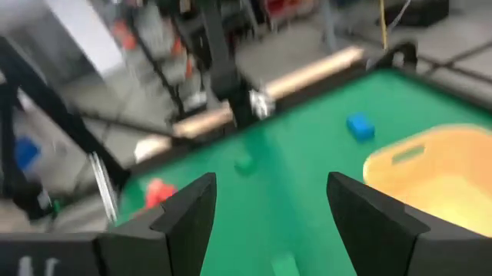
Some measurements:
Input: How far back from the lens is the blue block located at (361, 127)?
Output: about 45.5cm
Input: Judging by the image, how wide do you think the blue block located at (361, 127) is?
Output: about 3.7cm
